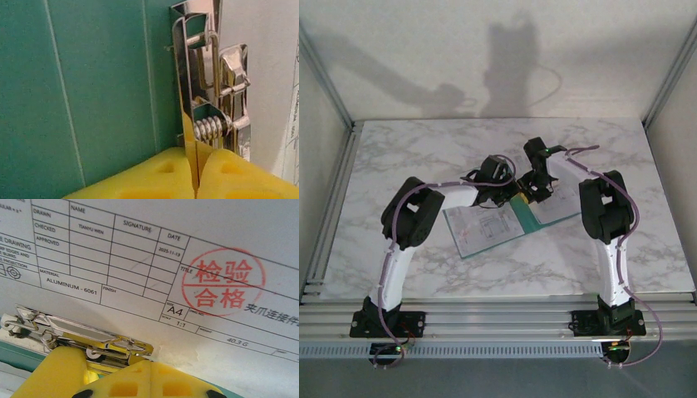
Say whether the arm needs to shift left or right to align with the teal folder at column 42, row 28.
A) left
B) right
-> A
From the camera's perspective on the wrist, up or down to point at the teal folder at column 42, row 28?
A) up
B) down
-> A
